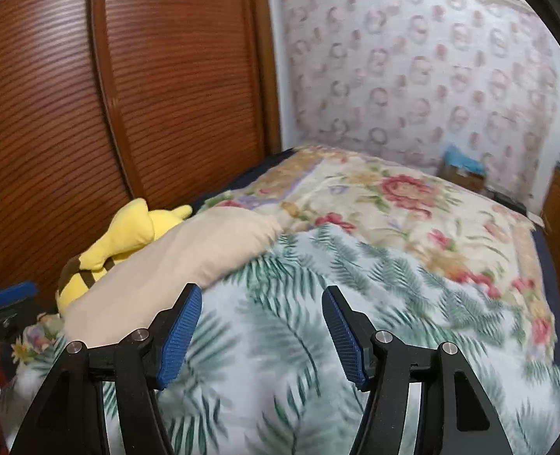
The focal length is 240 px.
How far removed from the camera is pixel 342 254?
2.067 ft

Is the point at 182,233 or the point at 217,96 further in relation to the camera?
the point at 217,96

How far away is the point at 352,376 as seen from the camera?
0.071 meters

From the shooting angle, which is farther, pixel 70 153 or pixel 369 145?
pixel 369 145

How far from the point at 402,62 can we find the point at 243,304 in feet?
6.002

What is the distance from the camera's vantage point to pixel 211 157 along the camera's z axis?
36.19 inches

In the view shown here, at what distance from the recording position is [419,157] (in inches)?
61.27

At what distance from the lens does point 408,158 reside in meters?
1.607

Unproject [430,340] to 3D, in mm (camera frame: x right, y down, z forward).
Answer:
(147, 108, 180)

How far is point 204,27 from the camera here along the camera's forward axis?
636mm

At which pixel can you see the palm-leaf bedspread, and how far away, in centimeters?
(307,358), 18.6 centimeters

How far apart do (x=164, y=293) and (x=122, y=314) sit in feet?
0.163

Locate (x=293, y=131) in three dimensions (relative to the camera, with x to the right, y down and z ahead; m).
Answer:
(0.128, -0.863, 2.065)

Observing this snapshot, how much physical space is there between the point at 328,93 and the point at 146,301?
76.50 inches

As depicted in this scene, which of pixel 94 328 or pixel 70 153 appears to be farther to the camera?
pixel 70 153

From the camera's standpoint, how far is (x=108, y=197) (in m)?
0.625

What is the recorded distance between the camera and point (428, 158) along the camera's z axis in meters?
1.512

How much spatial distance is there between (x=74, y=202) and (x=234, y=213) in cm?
60.0
